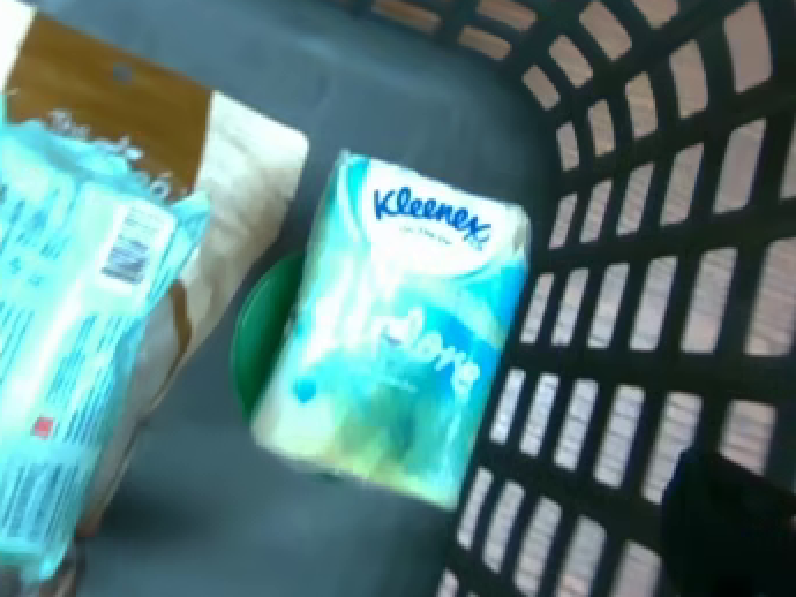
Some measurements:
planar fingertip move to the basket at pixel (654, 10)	Right: 102 mm and up: 31 mm.
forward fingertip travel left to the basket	148 mm.
